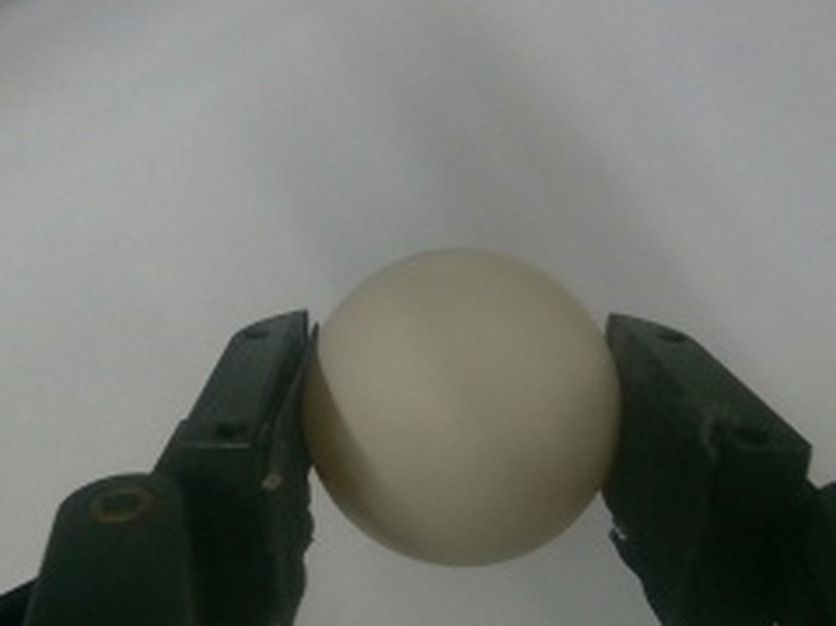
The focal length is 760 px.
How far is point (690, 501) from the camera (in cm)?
7.6
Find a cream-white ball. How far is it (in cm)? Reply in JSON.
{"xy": [456, 403], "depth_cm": 8.7}
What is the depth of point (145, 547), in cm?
6.4
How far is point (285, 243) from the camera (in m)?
0.248
